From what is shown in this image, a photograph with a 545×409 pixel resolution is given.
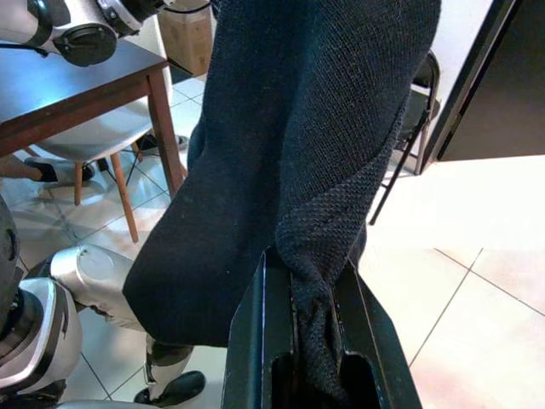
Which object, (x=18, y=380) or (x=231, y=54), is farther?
(x=18, y=380)

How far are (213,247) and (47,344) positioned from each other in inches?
11.46

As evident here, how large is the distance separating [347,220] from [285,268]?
17mm

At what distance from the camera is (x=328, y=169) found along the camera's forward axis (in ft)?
0.24

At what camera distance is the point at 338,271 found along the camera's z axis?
7.4 centimetres

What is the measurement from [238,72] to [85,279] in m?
0.39

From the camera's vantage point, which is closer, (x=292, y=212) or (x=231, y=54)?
(x=292, y=212)

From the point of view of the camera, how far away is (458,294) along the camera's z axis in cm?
103.3

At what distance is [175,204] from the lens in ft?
0.47

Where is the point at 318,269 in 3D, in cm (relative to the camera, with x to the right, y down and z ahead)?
(1.0, 1.5, 7.2)

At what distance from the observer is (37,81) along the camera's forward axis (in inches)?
27.05

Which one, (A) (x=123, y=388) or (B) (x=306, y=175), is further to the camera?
(A) (x=123, y=388)

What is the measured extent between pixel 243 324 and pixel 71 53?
1.431ft

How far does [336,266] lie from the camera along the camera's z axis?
7.4 centimetres

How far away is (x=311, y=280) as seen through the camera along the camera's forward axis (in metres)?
0.07

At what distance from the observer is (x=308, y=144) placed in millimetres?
73

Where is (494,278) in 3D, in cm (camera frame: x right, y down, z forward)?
(69.6, 25.5, 106.5)

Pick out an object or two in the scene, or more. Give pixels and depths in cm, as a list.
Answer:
- cloth (319, 325): 6.7 cm
